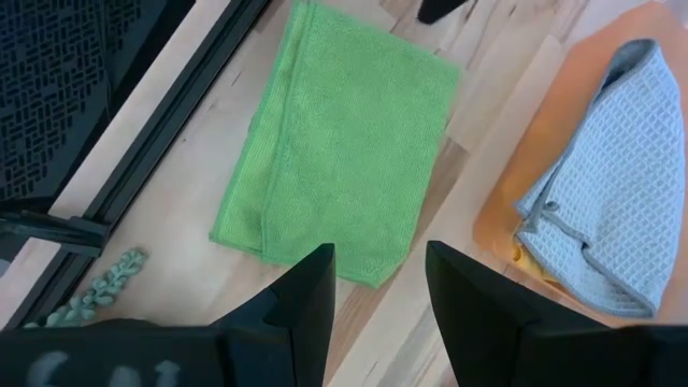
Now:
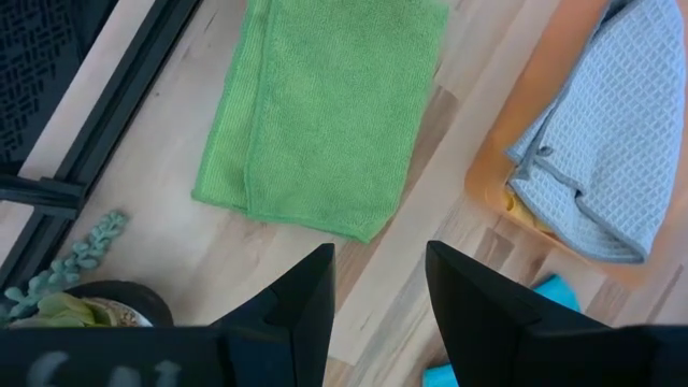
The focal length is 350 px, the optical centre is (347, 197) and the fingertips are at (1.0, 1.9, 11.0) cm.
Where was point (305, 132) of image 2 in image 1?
[321, 180]
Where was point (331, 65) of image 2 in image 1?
[348, 118]
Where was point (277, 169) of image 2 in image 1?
[293, 214]
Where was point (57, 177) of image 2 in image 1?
[85, 217]
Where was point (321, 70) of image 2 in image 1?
[339, 122]
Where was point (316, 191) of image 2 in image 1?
[329, 237]
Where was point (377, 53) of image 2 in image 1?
[392, 108]
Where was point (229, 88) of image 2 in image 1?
[252, 137]
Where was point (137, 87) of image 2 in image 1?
[166, 134]
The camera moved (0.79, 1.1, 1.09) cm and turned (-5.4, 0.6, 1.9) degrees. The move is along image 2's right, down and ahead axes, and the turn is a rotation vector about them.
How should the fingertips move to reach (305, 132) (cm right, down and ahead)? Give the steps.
In image 1: (321, 180)
Lens distortion: small
Without the rotation = (321, 180) rotated by (5.4, -0.6, -1.9) degrees = (316, 148)
Shift in y = 148 − 132 = 16 px
Pixels from centre = 148 − 197 = -49 px
Depth = (focal length × move down − pixels from centre × move ahead) ÷ shift = (350 × 1.1 − (-49) × 1.09) ÷ 16 = (385 − (-53.41)) ÷ 16 = 438.41 ÷ 16 = 27.4 cm
Right of the camera = (x − centre x) × depth ÷ focal length = (305 − 347) × 27.4 ÷ 350 = -3.3 cm
Down from the camera = (y − centre y) × depth ÷ focal length = (132 − 197) × 27.4 ÷ 350 = -5.1 cm
Offset = (right, down, depth) − fingertips = (-3.3, -5.1, 27.4) − (1.0, 1.9, 11.0) = (-4.3, -7.0, 16.4) cm
Between the fingers? no
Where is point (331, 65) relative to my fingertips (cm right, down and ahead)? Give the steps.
In image 1: (348, 118)
Lens distortion: small
Without the rotation = (348, 118) rotated by (5.4, -0.6, -1.9) degrees = (341, 83)
Shift in y = 83 − 65 = 18 px
Pixels from centre = 83 − 197 = -114 px
Depth = (focal length × move down − pixels from centre × move ahead) ÷ shift = (350 × 1.1 − (-114) × 1.09) ÷ 18 = (385 − (-124.26)) ÷ 18 = 509.26 ÷ 18 = 28.3 cm
Right of the camera = (x − centre x) × depth ÷ focal length = (331 − 347) × 28.3 ÷ 350 = -1.3 cm
Down from the camera = (y − centre y) × depth ÷ focal length = (65 − 197) × 28.3 ÷ 350 = -10.7 cm
Offset = (right, down, depth) − fingertips = (-1.3, -10.7, 28.3) − (1.0, 1.9, 11.0) = (-2.3, -12.6, 17.3) cm
Between the fingers? no
